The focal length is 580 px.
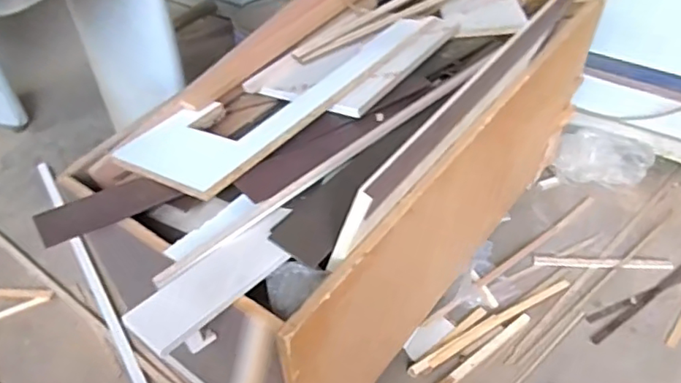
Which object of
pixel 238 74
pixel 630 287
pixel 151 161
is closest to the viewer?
pixel 151 161

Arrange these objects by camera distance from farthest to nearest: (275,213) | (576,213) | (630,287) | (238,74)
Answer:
(576,213) → (630,287) → (238,74) → (275,213)

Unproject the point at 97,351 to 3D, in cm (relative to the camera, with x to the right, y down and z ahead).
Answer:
(-64.1, 42.2, 145.9)

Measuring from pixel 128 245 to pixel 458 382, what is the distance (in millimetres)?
967

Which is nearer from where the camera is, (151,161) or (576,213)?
(151,161)

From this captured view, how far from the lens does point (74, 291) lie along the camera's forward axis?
1.560 metres

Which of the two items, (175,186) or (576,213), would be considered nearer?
(175,186)

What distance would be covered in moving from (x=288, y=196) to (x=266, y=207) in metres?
0.045

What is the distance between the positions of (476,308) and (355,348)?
59.9cm

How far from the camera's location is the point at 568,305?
1619mm

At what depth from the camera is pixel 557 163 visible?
6.393 ft

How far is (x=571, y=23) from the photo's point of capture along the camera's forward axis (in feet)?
4.543

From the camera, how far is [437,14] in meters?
1.469

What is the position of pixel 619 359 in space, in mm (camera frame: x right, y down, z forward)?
(738, 449, 1532)

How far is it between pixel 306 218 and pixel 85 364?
0.889m

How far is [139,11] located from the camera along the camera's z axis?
128.7 centimetres

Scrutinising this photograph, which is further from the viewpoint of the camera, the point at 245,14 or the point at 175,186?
the point at 245,14

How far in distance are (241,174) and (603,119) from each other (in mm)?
1378

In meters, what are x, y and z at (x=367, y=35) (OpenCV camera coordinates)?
(0.059, -0.352, 1.351)

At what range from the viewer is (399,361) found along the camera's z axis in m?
1.466

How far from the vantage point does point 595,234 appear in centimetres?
182.0

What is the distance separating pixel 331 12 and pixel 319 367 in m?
0.859

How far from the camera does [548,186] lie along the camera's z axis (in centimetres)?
195.1
